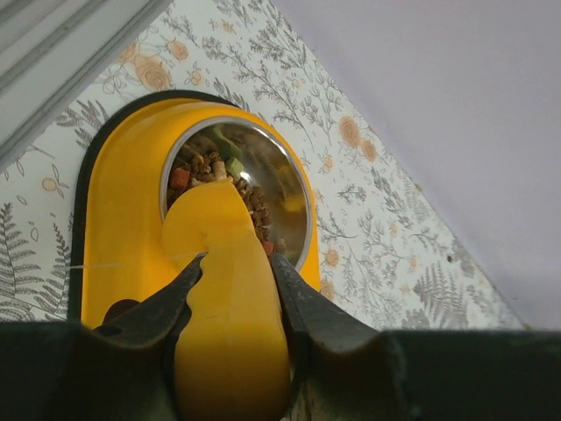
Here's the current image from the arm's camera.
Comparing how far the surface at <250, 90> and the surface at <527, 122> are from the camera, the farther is the surface at <527, 122>.
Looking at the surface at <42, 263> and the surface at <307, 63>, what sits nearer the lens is the surface at <42, 263>.
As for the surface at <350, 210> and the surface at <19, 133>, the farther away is the surface at <350, 210>.
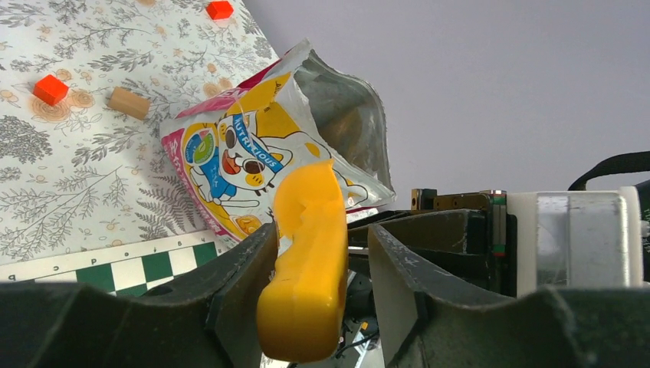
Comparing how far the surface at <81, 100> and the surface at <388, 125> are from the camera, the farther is the surface at <388, 125>.
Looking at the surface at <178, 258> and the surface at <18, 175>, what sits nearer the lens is the surface at <18, 175>.
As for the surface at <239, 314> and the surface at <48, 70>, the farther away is the surface at <48, 70>.
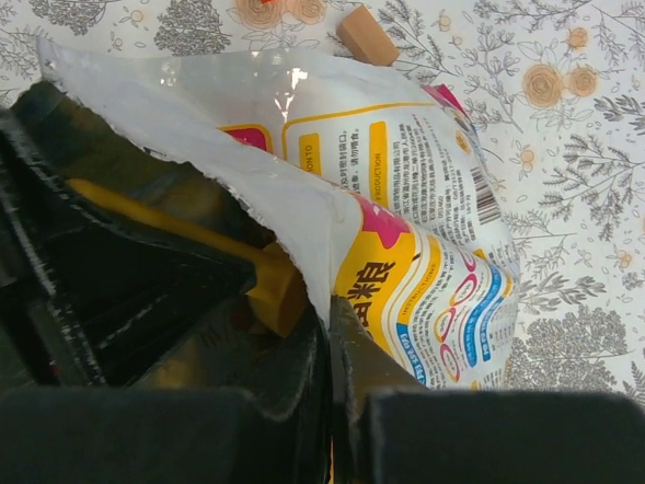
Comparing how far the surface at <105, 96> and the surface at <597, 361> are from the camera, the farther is the surface at <597, 361>.
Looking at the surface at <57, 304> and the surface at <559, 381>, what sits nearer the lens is the surface at <57, 304>.
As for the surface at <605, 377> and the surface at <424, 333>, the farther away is the surface at <605, 377>.
